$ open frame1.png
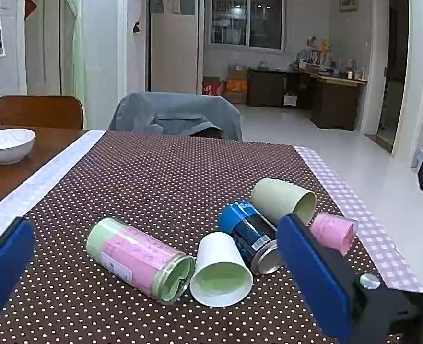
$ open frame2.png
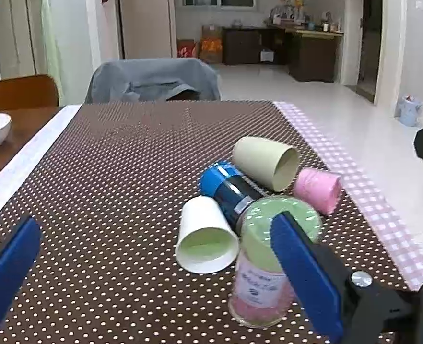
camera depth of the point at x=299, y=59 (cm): 379.1
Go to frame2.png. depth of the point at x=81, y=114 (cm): 78.8
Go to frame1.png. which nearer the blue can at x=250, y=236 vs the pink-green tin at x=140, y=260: pink-green tin
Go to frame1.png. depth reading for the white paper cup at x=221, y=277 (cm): 35.6
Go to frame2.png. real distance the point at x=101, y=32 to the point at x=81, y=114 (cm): 198.2
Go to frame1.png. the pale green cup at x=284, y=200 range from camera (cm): 48.5
